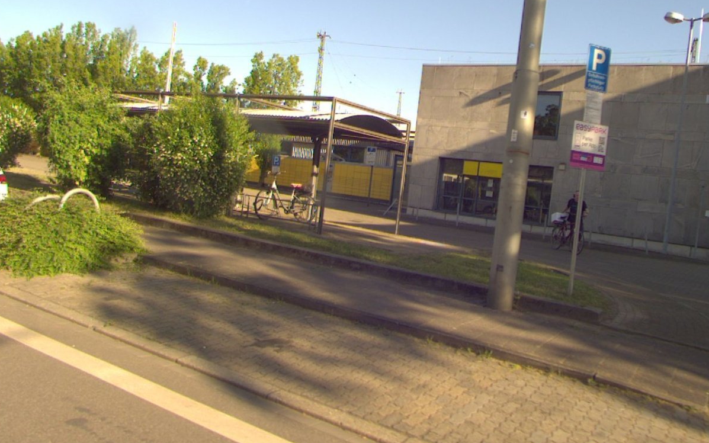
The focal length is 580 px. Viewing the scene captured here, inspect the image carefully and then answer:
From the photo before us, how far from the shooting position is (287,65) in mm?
34698

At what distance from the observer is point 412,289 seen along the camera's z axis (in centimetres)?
810

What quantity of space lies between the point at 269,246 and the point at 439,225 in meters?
13.7

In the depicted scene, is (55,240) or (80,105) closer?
(55,240)

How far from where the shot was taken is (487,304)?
296 inches

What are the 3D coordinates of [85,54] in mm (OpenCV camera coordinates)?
(-20429, -12330, 45613)

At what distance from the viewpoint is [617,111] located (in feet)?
70.4

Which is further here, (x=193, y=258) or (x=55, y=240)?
(x=193, y=258)

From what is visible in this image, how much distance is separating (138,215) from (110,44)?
117ft

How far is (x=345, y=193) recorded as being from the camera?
34640mm

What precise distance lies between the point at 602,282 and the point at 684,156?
12.5 m

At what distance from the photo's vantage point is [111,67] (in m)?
42.2

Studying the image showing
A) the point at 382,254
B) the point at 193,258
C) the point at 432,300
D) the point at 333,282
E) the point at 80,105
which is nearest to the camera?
the point at 432,300

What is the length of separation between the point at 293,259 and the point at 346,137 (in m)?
6.16

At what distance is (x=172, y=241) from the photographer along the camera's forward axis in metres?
10.3

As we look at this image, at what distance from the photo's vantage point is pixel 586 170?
7.73 metres

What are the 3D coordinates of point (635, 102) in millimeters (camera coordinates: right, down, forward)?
(10529, -4296, 21088)

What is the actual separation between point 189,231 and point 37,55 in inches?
1697

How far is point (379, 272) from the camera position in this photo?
8642 mm

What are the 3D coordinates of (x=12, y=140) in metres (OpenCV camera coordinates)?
(-8.89, -2.04, 15.82)

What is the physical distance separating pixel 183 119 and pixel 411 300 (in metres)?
6.52

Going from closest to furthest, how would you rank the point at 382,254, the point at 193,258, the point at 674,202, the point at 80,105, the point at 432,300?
1. the point at 432,300
2. the point at 193,258
3. the point at 382,254
4. the point at 80,105
5. the point at 674,202

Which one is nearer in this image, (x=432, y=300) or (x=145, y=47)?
(x=432, y=300)
